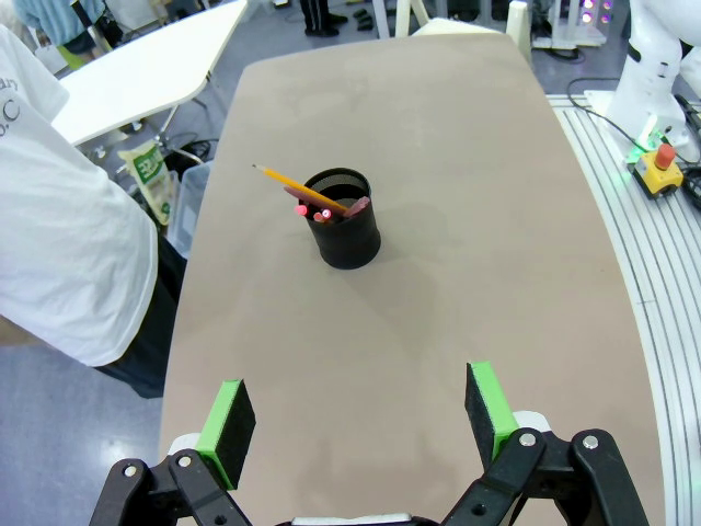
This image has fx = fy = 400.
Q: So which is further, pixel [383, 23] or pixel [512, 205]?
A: pixel [383, 23]
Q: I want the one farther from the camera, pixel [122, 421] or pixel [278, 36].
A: pixel [278, 36]
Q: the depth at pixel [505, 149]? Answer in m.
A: 0.56 meters
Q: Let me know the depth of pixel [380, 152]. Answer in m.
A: 0.60 meters
